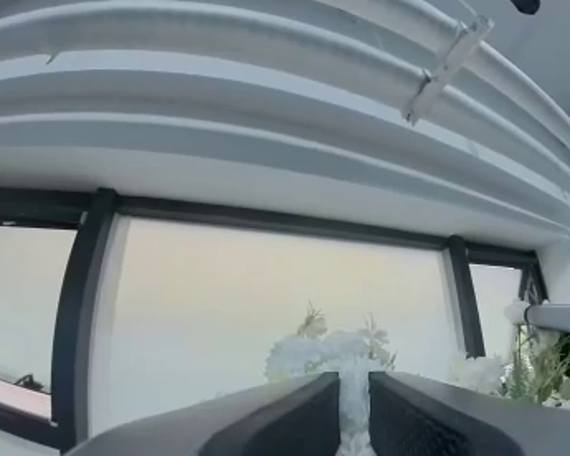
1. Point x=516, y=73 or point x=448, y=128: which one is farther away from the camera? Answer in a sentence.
Between point x=516, y=73 and point x=448, y=128, the object deeper in the scene is point x=448, y=128.
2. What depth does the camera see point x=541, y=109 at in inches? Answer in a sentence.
Point x=541, y=109 sits 23.0 inches from the camera.
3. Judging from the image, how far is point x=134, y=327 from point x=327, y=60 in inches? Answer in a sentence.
The distance from point x=134, y=327 to point x=327, y=60 is 41.7 inches.
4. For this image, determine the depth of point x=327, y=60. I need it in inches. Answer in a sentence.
The image puts point x=327, y=60 at a depth of 25.4 inches.
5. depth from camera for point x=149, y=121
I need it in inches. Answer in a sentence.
The scene depth at point x=149, y=121 is 30.6 inches.
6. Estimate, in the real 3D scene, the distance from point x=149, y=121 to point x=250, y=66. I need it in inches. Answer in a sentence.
The 3D distance between point x=149, y=121 and point x=250, y=66 comes to 14.2 inches.
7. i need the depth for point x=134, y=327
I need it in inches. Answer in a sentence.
The z-distance from the camera to point x=134, y=327 is 32.3 inches.
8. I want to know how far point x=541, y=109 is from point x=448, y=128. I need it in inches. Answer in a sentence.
Taking depth into account, point x=541, y=109 and point x=448, y=128 are 15.2 inches apart.
